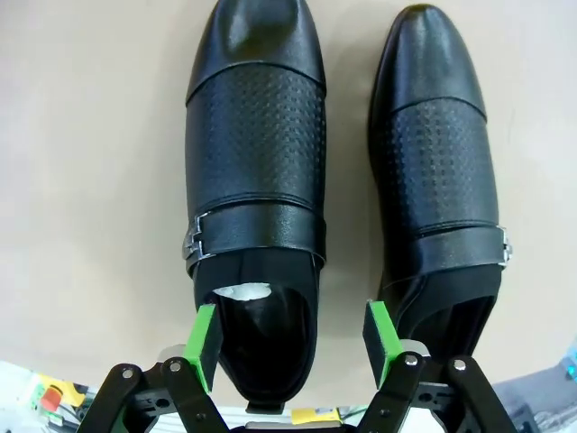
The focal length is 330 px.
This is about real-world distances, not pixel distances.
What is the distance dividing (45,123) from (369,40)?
253 millimetres

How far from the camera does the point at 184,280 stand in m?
0.26

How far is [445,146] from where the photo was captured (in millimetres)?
164

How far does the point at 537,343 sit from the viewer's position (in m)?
0.32

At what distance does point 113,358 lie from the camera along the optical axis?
297 millimetres

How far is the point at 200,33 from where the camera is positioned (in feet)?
0.62

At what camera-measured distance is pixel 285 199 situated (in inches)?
6.23

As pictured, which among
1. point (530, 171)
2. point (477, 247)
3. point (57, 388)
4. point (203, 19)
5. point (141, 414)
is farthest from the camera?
point (57, 388)

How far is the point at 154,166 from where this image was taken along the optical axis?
223mm

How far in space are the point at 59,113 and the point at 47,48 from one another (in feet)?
0.19

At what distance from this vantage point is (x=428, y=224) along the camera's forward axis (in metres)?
0.17

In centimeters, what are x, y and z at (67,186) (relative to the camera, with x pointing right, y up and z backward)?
(-18.1, 3.1, -22.4)

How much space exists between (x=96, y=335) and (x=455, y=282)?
12.75 inches

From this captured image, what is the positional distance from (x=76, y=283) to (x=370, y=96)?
29.7 centimetres

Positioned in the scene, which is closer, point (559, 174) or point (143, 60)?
point (143, 60)

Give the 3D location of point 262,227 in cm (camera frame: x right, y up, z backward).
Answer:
(-1.2, -0.2, -15.2)

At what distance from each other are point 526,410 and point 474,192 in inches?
115.31

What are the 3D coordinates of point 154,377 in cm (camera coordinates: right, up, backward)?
(-4.3, -5.0, -9.2)

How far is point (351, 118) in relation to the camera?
0.21 meters

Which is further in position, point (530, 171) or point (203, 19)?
point (530, 171)

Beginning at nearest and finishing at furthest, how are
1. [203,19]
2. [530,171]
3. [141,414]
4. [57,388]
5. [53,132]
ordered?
1. [141,414]
2. [203,19]
3. [53,132]
4. [530,171]
5. [57,388]

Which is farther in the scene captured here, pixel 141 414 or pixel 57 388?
pixel 57 388

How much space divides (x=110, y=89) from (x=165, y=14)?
0.07 metres
